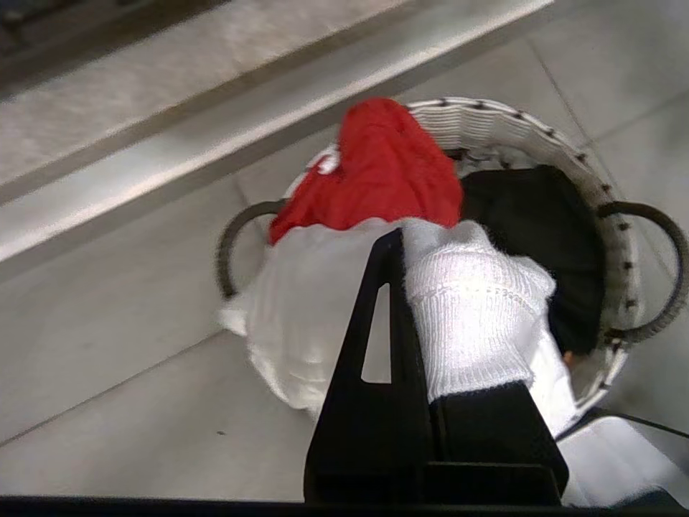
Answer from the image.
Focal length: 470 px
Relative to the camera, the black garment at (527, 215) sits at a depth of 18 in.
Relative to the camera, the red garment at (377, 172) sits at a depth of 17 in.
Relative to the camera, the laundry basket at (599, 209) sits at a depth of 18 in.
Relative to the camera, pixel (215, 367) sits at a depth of 31 in.
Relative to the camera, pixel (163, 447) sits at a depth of 30 in.
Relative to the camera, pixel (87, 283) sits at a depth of 32 in.
